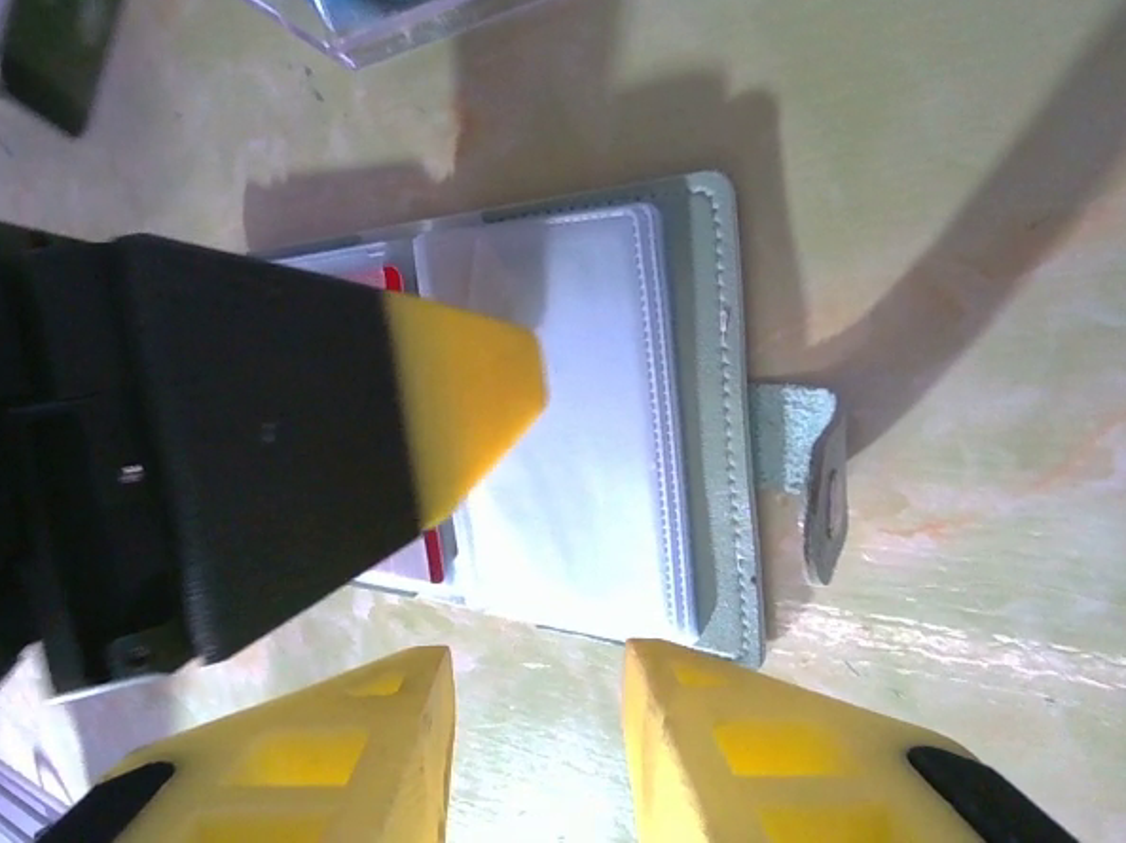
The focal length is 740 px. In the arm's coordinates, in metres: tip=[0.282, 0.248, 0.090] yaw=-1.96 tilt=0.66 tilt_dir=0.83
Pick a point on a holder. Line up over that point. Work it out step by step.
Holder: pixel (598, 406)
Where the gripper would land: (739, 505)
Offset right in the image: about -0.030 m
Offset up in the image: about 0.018 m
Image right, in the arm's axes = (cos(yaw), sin(yaw)) = (cos(-1.96), sin(-1.96)) = (-0.379, -0.925)
Image up, in the arm's axes = (-sin(yaw), cos(yaw)) = (0.925, -0.379)
Move = offset right * image right + offset up * image up = -0.030 * (-0.379, -0.925) + 0.018 * (0.925, -0.379) = (0.028, 0.021) m
Goal = tip + move = (0.282, 0.248) + (0.028, 0.021) = (0.310, 0.269) m
Distance to move = sqrt(0.028^2 + 0.021^2) = 0.035 m
Lined up before the move (within 0.02 m)? 0.035 >= 0.02, so no
